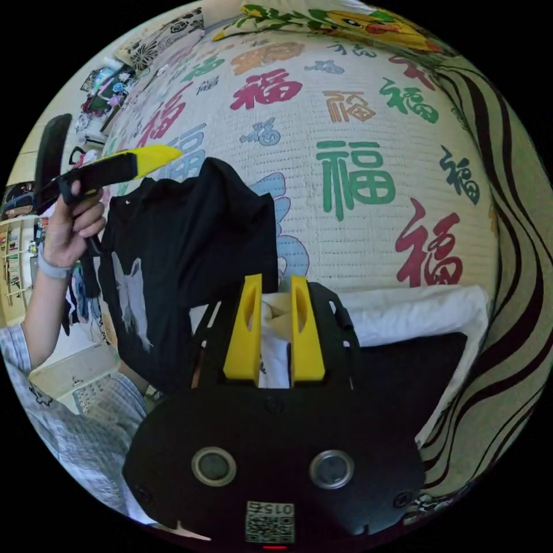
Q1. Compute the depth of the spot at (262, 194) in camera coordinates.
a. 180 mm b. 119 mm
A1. a

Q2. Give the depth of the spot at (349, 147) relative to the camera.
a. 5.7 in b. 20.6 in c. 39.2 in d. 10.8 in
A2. a

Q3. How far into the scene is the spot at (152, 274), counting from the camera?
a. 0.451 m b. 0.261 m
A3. b

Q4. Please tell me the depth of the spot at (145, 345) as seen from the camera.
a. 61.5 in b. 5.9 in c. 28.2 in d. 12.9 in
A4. d

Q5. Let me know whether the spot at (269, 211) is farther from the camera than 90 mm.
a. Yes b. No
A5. a

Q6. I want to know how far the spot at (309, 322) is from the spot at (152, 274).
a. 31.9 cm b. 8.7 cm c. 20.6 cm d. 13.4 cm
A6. a

